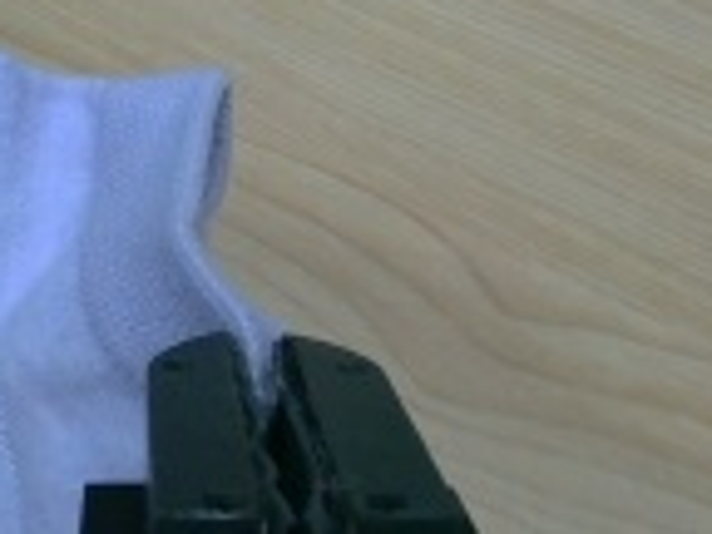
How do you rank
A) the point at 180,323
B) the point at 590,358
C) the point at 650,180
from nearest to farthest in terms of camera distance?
the point at 180,323, the point at 590,358, the point at 650,180

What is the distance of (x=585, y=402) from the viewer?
214mm

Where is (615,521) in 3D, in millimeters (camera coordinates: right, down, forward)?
(45, 46, 200)

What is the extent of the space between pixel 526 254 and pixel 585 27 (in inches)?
2.80

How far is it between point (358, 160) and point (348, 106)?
0.02 metres

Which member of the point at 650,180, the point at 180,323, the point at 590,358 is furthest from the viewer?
the point at 650,180

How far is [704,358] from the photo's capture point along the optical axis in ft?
0.73

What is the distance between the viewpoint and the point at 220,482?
0.266 feet

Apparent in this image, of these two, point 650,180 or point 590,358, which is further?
point 650,180

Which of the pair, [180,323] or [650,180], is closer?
[180,323]

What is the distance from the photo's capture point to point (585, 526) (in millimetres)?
199

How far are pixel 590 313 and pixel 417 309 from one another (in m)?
0.03

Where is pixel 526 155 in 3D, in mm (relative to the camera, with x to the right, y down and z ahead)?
(36, -24, 252)

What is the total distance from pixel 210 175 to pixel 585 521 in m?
0.10

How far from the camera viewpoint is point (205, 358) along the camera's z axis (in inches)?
4.36

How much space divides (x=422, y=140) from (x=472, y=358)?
0.191 feet

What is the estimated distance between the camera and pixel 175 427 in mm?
89

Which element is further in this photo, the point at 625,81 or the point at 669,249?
the point at 625,81

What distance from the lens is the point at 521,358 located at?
22.0cm

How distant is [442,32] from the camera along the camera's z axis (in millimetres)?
275

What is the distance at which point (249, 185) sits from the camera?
244 mm

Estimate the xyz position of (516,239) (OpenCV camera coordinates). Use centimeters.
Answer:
(3.2, -0.5, 23.7)

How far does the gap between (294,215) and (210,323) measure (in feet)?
0.38
